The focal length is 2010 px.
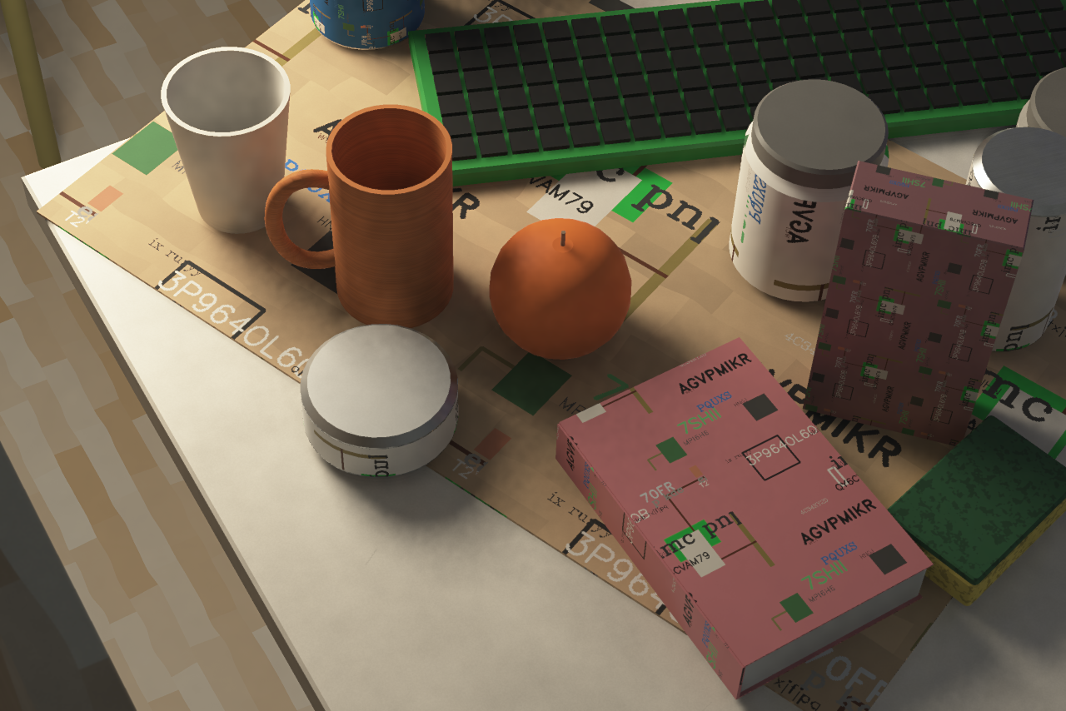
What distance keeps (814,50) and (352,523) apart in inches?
17.62

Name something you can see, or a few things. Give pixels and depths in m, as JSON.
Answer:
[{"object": "mug", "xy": [381, 227], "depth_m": 1.083}, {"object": "cup", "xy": [233, 158], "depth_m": 1.133}]

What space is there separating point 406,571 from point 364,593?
0.025 meters

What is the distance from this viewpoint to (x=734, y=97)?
49.29 inches

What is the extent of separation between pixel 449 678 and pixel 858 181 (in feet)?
1.057

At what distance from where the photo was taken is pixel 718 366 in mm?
1098

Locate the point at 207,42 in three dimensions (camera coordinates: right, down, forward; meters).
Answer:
(-0.431, -0.414, 2.668)

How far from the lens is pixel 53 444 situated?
2252 mm

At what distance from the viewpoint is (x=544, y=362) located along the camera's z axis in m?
1.138

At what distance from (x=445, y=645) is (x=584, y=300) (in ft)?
0.661

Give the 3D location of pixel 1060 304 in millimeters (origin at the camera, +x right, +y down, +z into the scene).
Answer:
(308, -30, 1175)

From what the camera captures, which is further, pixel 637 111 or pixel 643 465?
pixel 637 111

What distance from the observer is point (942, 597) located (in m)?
1.047

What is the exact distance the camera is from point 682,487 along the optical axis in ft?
3.435

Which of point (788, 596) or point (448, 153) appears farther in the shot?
point (448, 153)

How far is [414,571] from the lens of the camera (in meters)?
1.051

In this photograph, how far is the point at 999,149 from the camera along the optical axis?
3.547ft

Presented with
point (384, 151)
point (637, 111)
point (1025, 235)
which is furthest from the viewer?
point (637, 111)
